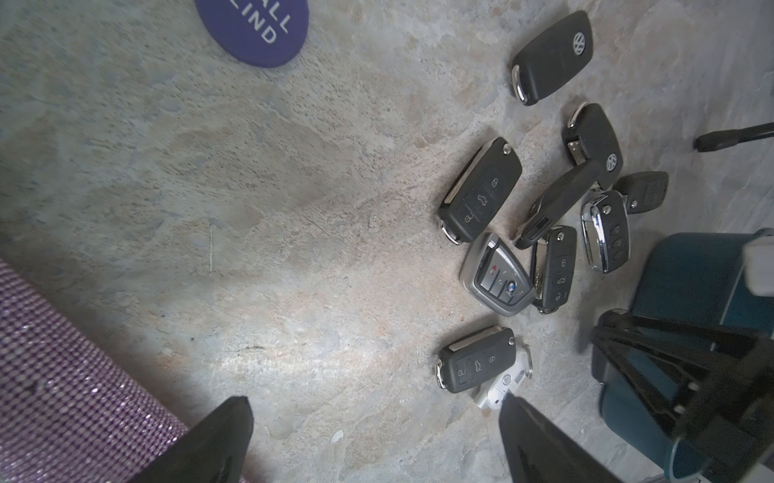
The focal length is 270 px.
(1) how far do my fingers have to go to hit the glitter tube at [62, 376], each way
A: left: 10.9 cm, up: 1.0 cm, forward: 0.2 cm
B: right: 10.9 cm, up: 1.0 cm, forward: 0.2 cm
Solution: A
